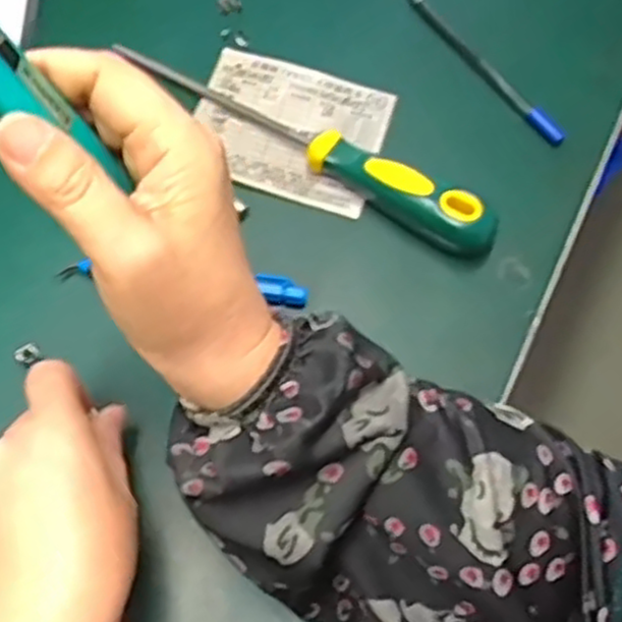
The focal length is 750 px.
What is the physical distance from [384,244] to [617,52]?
8.89 inches

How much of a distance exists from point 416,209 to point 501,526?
168 millimetres

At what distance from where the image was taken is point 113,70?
8.63 inches

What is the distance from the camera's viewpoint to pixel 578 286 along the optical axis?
1.591 m

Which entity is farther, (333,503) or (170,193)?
(333,503)

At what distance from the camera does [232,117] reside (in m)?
0.427

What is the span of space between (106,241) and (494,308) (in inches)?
9.58

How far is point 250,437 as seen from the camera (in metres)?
0.253

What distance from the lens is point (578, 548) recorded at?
0.291 meters

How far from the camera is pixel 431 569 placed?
0.281 metres

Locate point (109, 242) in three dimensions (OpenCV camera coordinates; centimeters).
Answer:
(-5.7, -1.9, 20.7)

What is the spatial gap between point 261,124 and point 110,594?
266 mm

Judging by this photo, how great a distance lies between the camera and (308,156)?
16.13 inches

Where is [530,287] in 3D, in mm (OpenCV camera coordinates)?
(113, -13, 396)

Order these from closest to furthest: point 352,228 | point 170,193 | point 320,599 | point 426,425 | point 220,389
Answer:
point 170,193 → point 220,389 → point 426,425 → point 320,599 → point 352,228

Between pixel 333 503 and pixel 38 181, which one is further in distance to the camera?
pixel 333 503

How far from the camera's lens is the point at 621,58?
0.486m

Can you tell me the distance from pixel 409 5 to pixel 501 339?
23.5 centimetres

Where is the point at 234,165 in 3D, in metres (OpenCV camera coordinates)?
(-0.043, -0.083, 0.415)

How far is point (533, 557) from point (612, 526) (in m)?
0.032

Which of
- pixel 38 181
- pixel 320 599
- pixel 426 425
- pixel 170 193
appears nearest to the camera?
pixel 38 181

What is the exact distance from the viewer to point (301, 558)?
26.8cm

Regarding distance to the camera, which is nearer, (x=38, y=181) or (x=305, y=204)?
(x=38, y=181)
